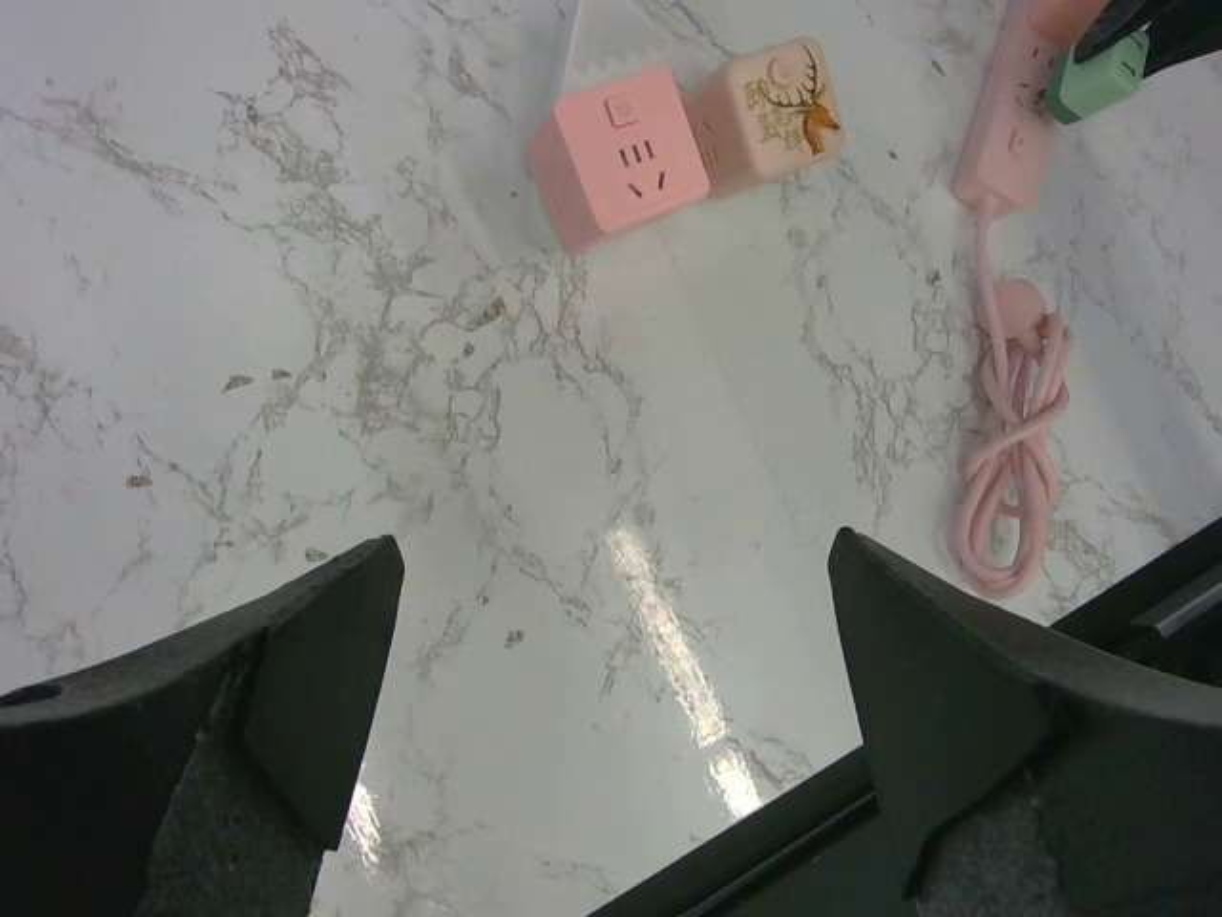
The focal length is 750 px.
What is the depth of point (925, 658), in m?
0.10
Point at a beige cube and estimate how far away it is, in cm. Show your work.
Location: (766, 113)
Edges: (746, 55), (783, 176)
Apparent size = √((783 − 746)² + (176 − 55)²) = 127 px
Real size ≈ 5.6 cm
Distance from the camera = focal length × real size ÷ apparent size = 750 × 5.6 ÷ 127 = 33.1 cm
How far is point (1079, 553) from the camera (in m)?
0.47
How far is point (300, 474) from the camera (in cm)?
36.1
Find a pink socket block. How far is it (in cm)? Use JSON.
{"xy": [613, 157], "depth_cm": 32.3}
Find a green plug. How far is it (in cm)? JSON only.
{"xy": [1089, 86], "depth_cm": 43.3}
